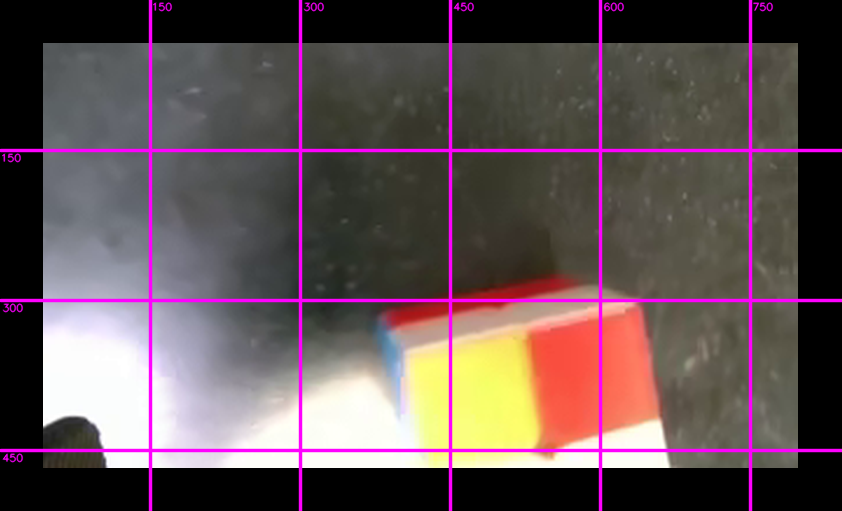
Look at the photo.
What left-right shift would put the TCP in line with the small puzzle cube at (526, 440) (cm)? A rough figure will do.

To line the gripper up with the small puzzle cube at (526, 440), it needs to move 1 cm right.

